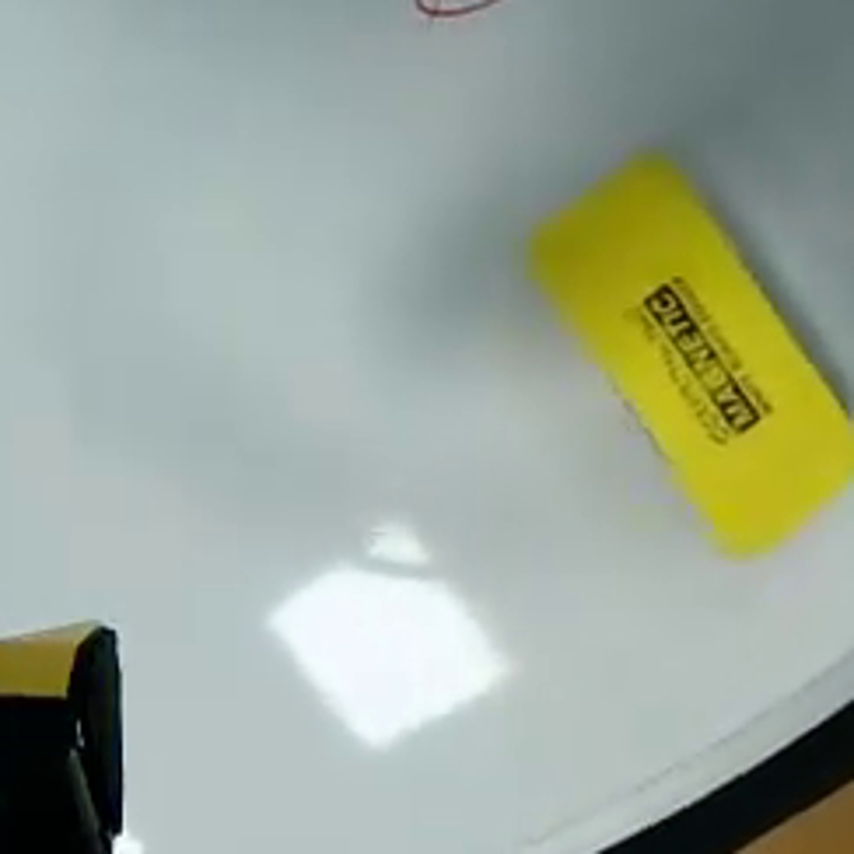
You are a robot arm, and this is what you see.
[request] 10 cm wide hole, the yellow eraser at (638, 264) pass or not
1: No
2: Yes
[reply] 2: Yes
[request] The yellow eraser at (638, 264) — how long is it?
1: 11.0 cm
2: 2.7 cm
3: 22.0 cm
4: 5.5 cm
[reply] 1: 11.0 cm
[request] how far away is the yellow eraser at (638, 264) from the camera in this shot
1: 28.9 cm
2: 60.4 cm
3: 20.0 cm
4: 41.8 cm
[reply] 3: 20.0 cm
